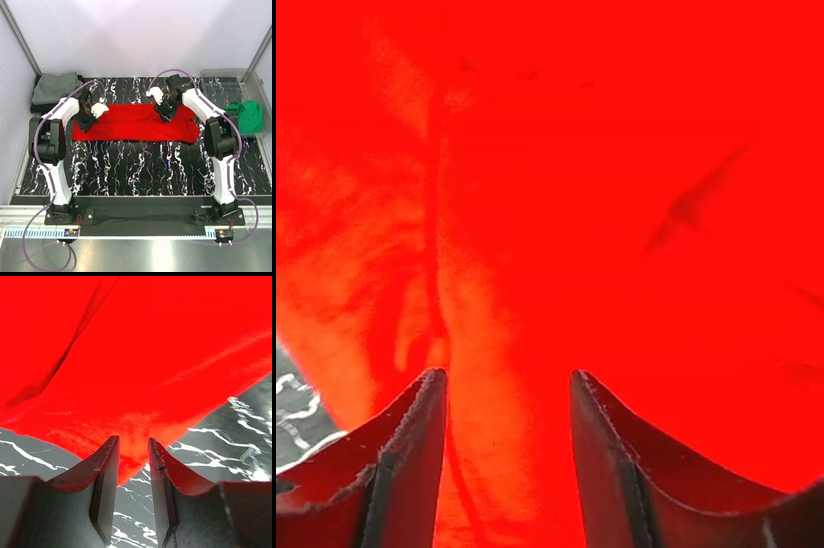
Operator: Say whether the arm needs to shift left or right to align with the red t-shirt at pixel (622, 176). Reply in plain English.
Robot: The lateral correction needed for the red t-shirt at pixel (622, 176) is to the right.
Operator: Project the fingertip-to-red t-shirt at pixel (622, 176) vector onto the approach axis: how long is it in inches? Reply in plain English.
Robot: The remaining forward travel before the fingers are even with the red t-shirt at pixel (622, 176) is 2.7 in.
